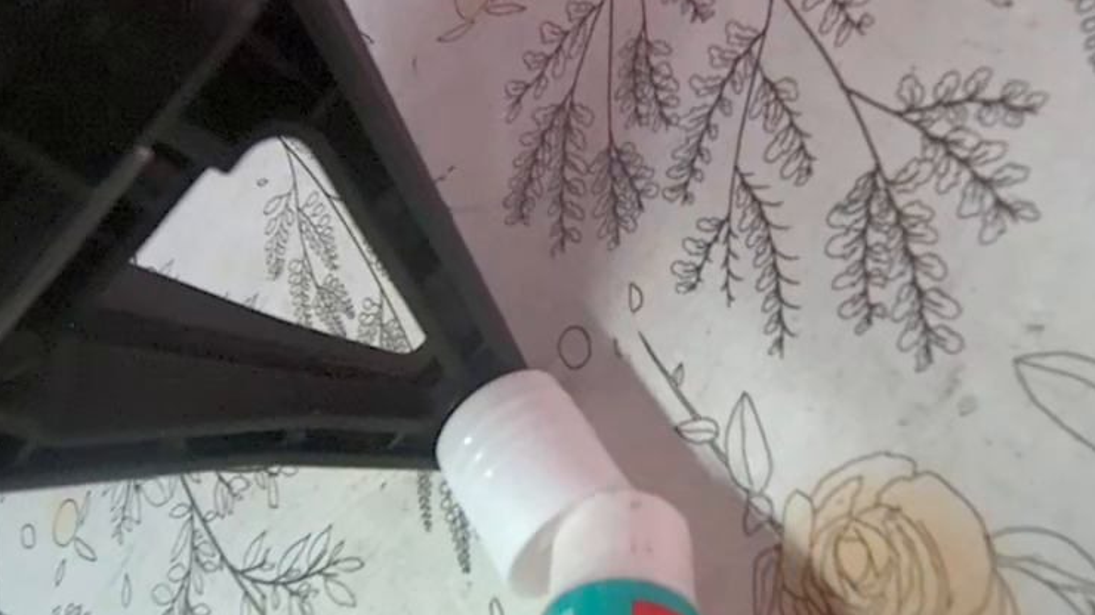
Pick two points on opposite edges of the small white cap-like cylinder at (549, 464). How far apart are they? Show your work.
True size: about 1.8 cm
Edges: (468, 519), (595, 435)
Size in the image = sqrt((595 - 468)^2 + (519 - 435)^2) = 152 px
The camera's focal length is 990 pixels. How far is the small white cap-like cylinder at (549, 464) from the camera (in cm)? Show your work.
Distance = focal length * true size / size in the image = 990 * 1.8 / 152 = 11.7 cm
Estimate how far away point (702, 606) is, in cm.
12.5
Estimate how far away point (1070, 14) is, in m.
0.12
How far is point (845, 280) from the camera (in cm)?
12.6
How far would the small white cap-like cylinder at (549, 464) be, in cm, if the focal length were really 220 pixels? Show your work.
Distance = focal length * true size / size in the image = 220 * 1.8 / 152 = 2.6 cm
